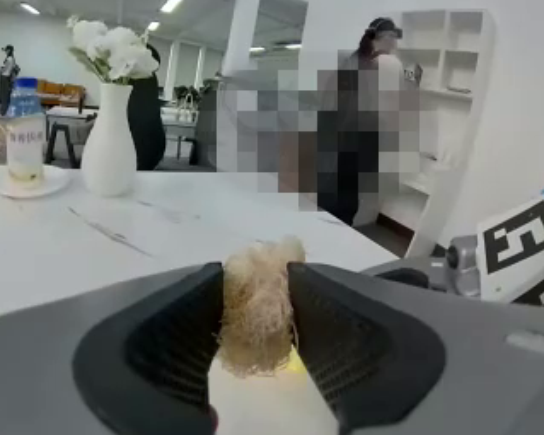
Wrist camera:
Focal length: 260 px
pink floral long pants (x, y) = Can't see any pink floral long pants
the point at (101, 7) depth (from camera) = 3.36 m
Euclidean distance the point at (19, 255) to the point at (121, 115) = 0.27 m
pixel of the scrubber = (258, 306)
